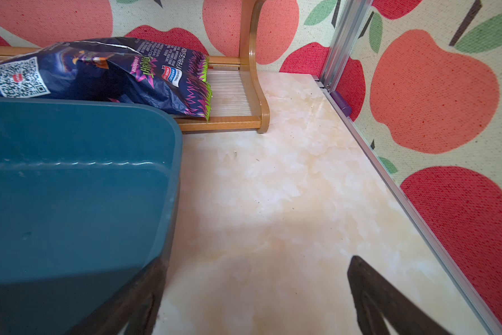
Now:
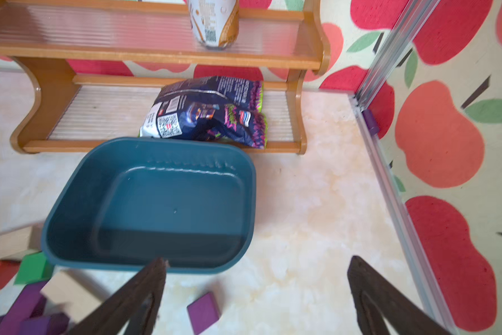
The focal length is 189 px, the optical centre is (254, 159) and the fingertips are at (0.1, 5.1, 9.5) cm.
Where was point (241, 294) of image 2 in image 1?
out of view
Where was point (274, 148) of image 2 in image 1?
[223, 121]
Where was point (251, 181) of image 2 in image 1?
[173, 154]
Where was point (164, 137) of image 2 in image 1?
[9, 97]
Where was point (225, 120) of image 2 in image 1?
[131, 69]
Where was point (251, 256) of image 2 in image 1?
[182, 302]
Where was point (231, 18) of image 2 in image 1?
out of view
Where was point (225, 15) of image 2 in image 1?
out of view
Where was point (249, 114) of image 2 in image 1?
[180, 72]
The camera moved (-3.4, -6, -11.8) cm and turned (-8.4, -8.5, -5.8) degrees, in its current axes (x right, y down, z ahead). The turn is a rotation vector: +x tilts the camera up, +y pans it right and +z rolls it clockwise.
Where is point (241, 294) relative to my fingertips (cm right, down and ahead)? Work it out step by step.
Same point in image 1: out of view, so can't triangulate
Estimated depth ~ 25.3 cm
Right of the camera ~ -1.8 cm
Down from the camera ~ 16.8 cm
Offset = (right, down, depth) - fingertips = (-1.8, 16.8, 25.3) - (0.1, 5.1, 9.5) = (-1.9, 11.7, 15.8) cm
Would closing now pinch that exact spot? no
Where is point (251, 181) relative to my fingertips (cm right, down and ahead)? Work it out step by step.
Same point in image 1: (173, 154)
Lens distortion: small
Corrected for the turn = (173, 154) rotated by (8.4, 8.5, 5.8) degrees = (206, 120)
Shift in y = 120 - 181 = -61 px
Pixels from centre = 120 - 159 = -39 px
Depth = (focal length * move down - pixels from centre * move ahead) / shift = (189 * (-6) - (-39) * (-11.8)) / (-61) = (-1134 - 460.2) / (-61) = -1594.2 / (-61) = 26.1 cm
Right of the camera ~ -0.5 cm
Down from the camera ~ 2.7 cm
Offset = (right, down, depth) - fingertips = (-0.5, 2.7, 26.1) - (0.1, 5.1, 9.5) = (-0.6, -2.4, 16.6) cm
Would closing now pinch that exact spot? no
